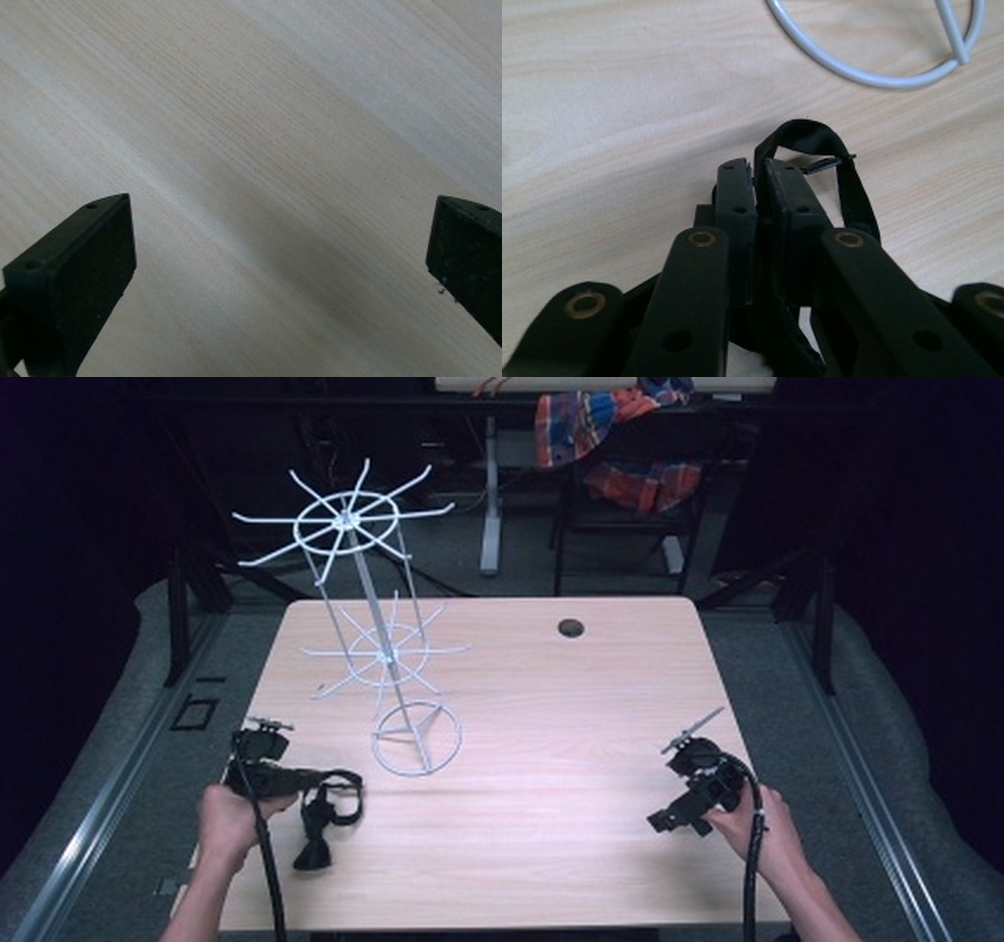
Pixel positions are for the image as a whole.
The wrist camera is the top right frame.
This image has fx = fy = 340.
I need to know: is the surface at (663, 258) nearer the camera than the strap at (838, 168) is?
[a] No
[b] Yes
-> [b]
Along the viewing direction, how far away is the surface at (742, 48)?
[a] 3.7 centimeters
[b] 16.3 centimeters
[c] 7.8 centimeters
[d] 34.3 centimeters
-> [b]
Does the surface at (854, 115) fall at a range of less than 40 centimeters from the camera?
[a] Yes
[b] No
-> [a]
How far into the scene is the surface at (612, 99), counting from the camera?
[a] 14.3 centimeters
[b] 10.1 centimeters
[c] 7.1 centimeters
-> [a]
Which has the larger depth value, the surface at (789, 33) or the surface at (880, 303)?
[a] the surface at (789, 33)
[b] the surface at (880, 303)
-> [a]
